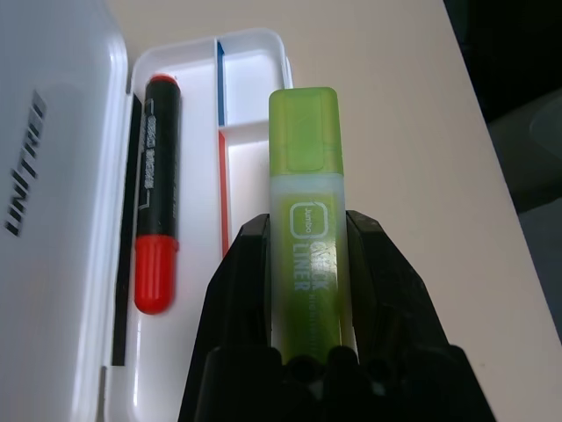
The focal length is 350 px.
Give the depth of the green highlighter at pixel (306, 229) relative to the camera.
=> approx. 4.0 inches
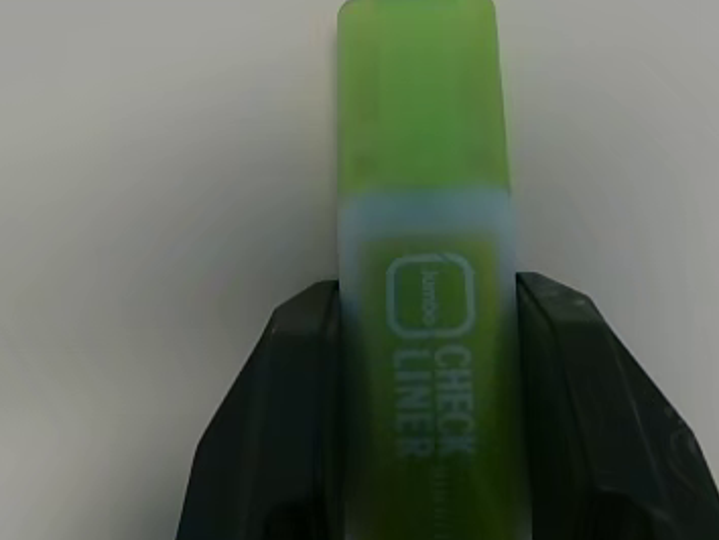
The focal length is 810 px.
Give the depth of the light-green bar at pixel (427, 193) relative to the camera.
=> approx. 4.3 inches
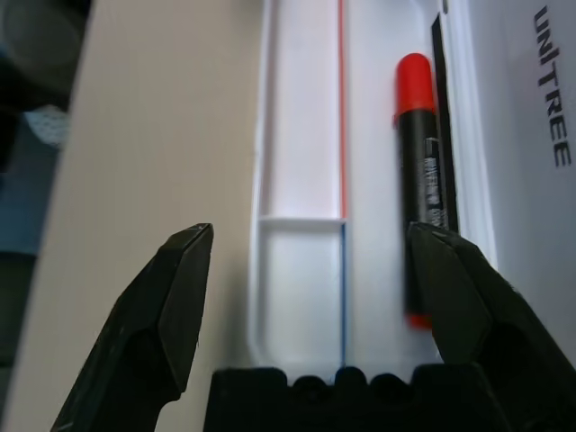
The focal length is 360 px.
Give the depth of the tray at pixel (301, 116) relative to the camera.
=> approx. 6.6 inches
